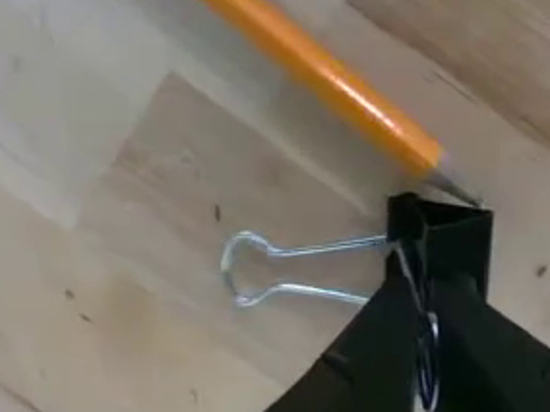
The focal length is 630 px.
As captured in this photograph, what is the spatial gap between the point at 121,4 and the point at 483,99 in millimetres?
75

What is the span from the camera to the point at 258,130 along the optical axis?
132 mm

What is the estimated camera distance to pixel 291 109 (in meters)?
0.128

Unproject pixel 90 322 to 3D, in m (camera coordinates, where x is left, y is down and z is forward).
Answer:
(0.043, 0.027, 0.156)

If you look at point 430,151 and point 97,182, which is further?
point 97,182

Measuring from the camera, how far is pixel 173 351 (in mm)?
153

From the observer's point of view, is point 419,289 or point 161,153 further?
point 161,153

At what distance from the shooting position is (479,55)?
11.6cm

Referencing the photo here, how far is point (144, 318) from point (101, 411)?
0.030 metres

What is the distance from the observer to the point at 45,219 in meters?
0.151

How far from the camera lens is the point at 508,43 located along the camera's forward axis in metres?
0.113

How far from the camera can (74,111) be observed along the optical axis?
0.465ft

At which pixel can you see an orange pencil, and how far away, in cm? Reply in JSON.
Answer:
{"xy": [264, 31], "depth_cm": 11.7}

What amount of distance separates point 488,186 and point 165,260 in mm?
73

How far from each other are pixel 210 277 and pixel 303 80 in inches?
2.01

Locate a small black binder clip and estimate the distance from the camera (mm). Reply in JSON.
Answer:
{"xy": [438, 227], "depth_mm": 111}

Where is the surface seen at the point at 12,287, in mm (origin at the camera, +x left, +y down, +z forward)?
(61, 19, 159)

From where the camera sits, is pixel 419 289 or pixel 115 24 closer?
pixel 419 289

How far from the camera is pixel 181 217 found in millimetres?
142
